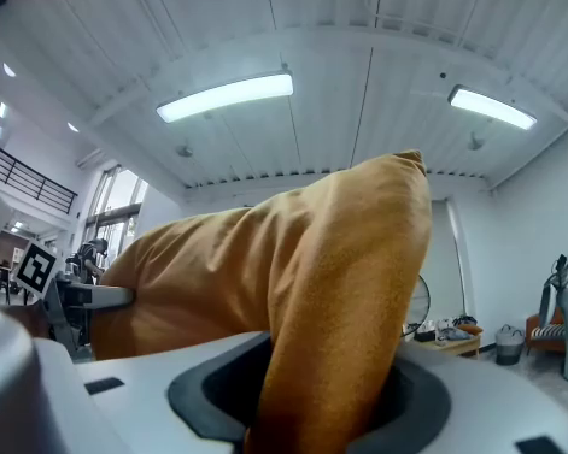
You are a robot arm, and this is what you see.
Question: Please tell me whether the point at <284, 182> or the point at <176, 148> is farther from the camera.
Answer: The point at <284, 182>

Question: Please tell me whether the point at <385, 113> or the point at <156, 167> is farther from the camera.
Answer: The point at <156, 167>

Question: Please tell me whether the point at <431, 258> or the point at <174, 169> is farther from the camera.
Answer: The point at <174, 169>

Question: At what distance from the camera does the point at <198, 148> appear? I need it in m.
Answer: 2.29 m

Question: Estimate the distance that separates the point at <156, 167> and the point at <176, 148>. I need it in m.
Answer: 1.07 m

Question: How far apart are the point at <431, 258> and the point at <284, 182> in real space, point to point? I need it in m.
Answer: 2.60 m

